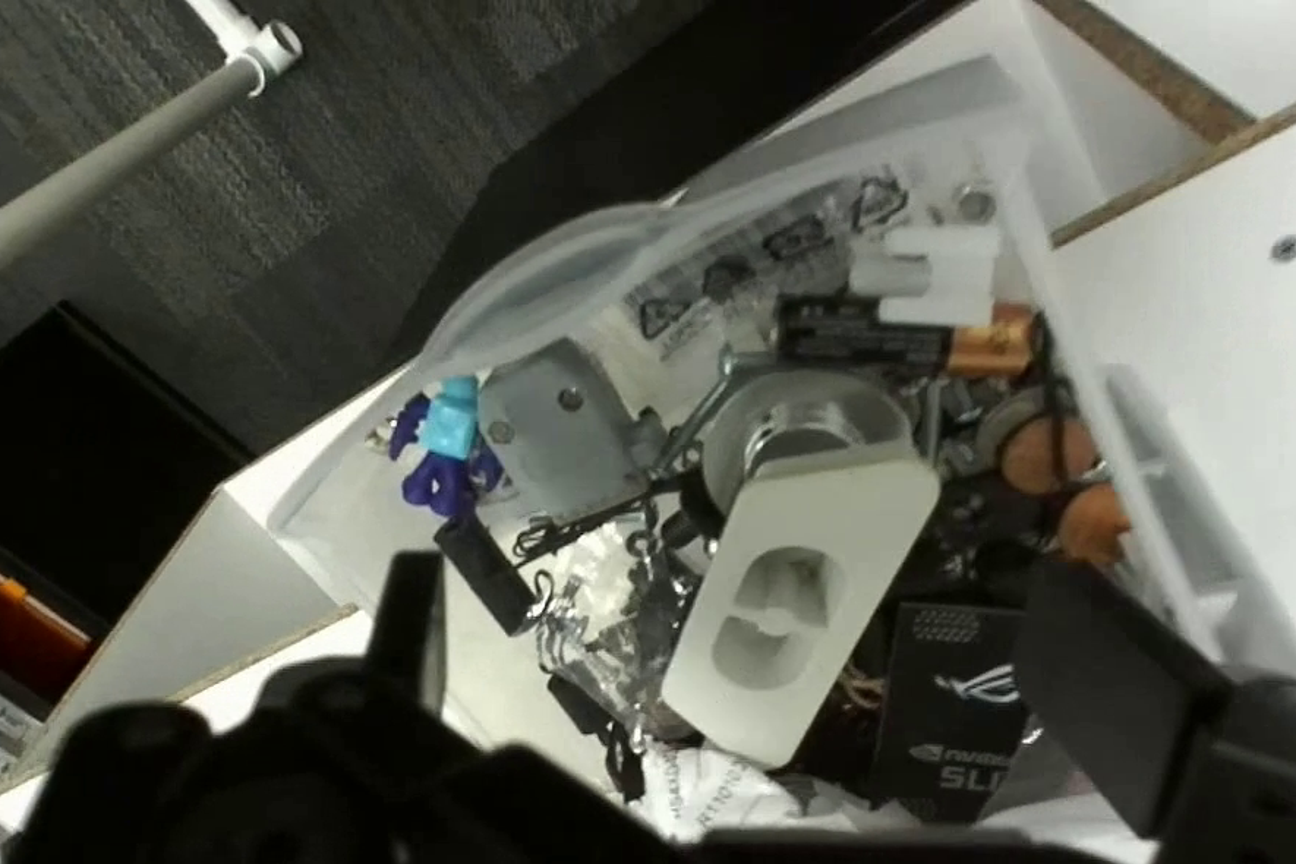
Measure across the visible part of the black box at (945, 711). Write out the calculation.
Physical span ≈ 3.1 cm
Opposite edges: (885, 701), (1023, 724)
Apparent span = √((1023 − 885)² + (724 − 701)²) = 140 px
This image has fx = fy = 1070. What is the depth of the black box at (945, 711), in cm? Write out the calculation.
Distance = focal length × physical span / apparent span = 1070 × 3.1 / 140 = 23.7 cm
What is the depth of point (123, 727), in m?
0.105
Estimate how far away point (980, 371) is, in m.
0.210
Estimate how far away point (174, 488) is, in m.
1.282
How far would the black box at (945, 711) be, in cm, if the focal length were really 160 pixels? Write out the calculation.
Distance = focal length × physical span / apparent span = 160 × 3.1 / 140 = 3.5 cm
